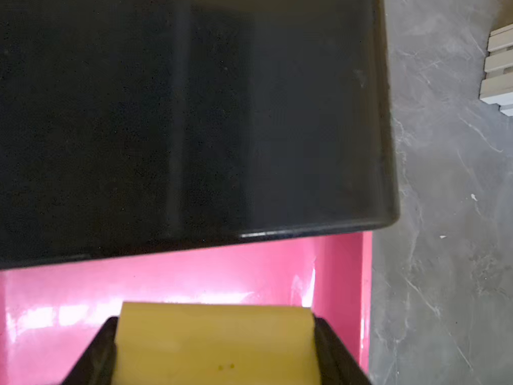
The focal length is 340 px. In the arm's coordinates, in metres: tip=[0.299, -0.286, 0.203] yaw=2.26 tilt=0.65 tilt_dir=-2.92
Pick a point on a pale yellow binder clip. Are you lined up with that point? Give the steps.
Pale yellow binder clip: pixel (217, 355)
Where the gripper would land if lowered straight down: (208, 336)
Offset right in the image: about -0.006 m (measured in the arm's xy plane; from this camera angle, the point appears right of the landing spot)
Offset up in the image: about 0.006 m (measured in the arm's xy plane; from this camera angle, the point appears below the landing spot)
Image right, in the arm's axes = (cos(yaw), sin(yaw)) = (cos(2.26), sin(2.26)) = (-0.636, 0.772)
Image up, in the arm's axes = (-sin(yaw), cos(yaw)) = (-0.772, -0.636)
Move = offset right * image right + offset up * image up = -0.006 * (-0.636, 0.772) + 0.006 * (-0.772, -0.636) = (-0.001, -0.008) m
Target = tip + move = (0.299, -0.286) + (-0.001, -0.008) = (0.298, -0.294) m
Distance to move = sqrt((-0.001)^2 + (-0.008)^2) = 0.008 m
Lined up (within 0.02 m)? 0.008 < 0.02, so yes
